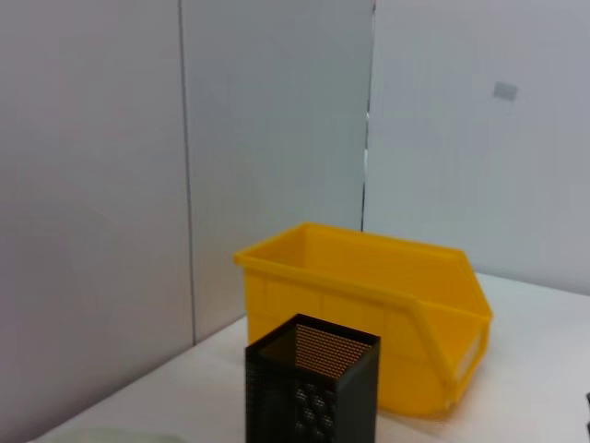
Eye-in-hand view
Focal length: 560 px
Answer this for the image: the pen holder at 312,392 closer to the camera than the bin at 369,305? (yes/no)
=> yes
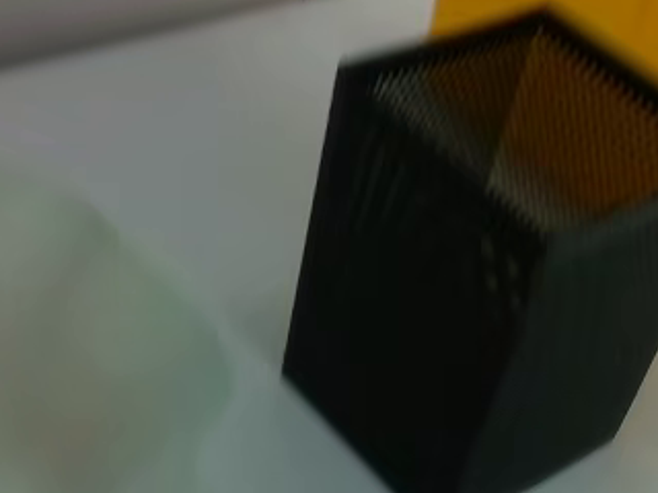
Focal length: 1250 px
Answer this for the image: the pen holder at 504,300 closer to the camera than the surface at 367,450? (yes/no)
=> yes
